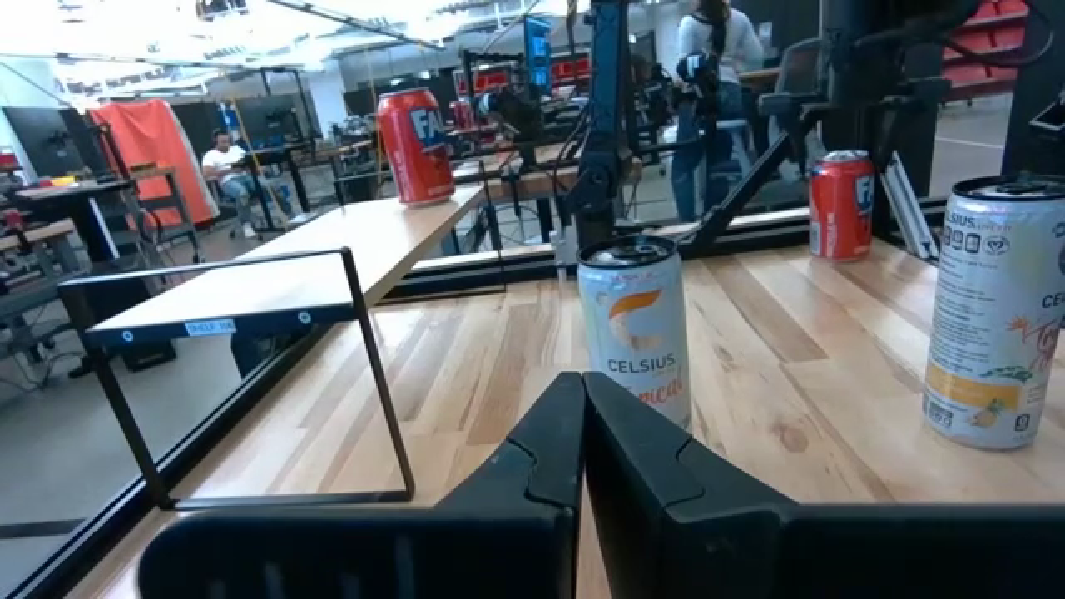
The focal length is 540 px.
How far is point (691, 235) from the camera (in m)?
0.75
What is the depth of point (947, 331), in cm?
32.0
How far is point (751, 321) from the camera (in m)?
0.54
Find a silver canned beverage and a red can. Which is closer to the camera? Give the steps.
Silver canned beverage: pixel (629, 265), depth ≈ 27.9 cm
Red can: pixel (408, 110), depth ≈ 57.3 cm
Compare the depths: 27.9 < 57.3
Closer to the camera: silver canned beverage
